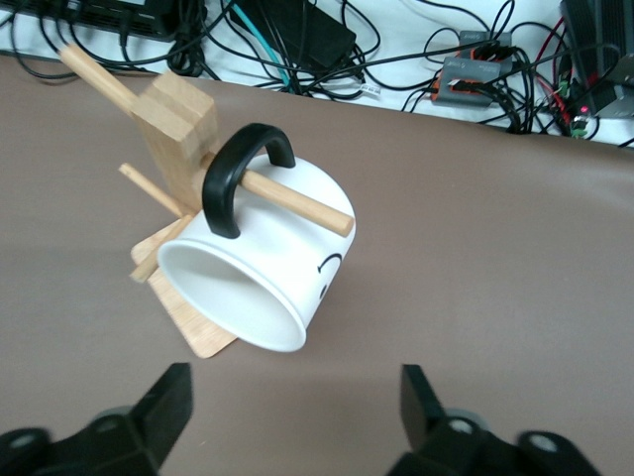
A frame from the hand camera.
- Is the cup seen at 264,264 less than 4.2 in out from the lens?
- no
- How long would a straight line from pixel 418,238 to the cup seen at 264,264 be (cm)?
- 38.9 cm
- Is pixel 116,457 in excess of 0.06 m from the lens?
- yes
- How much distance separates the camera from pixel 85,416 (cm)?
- 41.5 cm
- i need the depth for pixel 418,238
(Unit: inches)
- 21.2 in
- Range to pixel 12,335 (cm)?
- 42.3 cm
